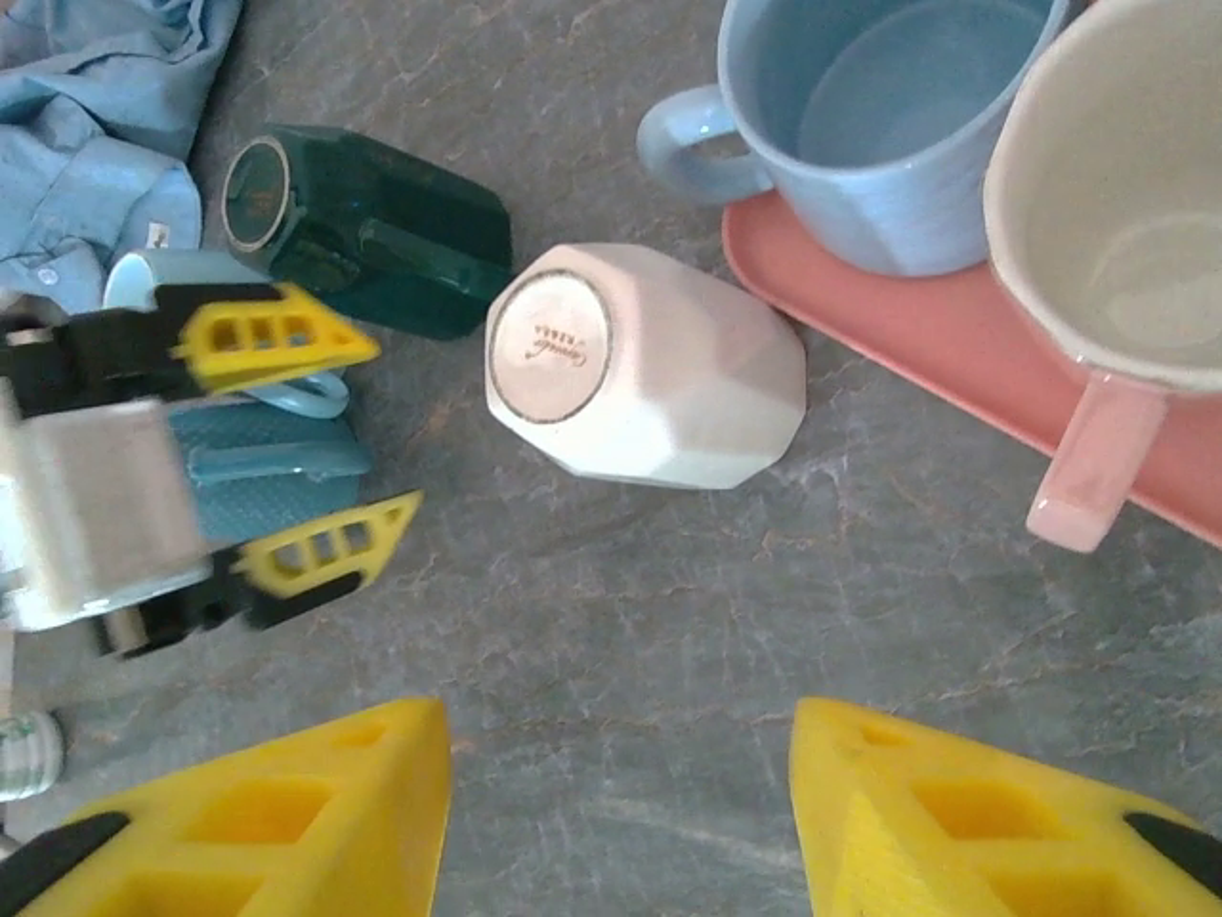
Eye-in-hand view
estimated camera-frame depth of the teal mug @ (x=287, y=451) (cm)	36.5
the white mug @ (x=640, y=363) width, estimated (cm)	7.1
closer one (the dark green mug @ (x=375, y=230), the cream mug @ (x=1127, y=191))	cream mug
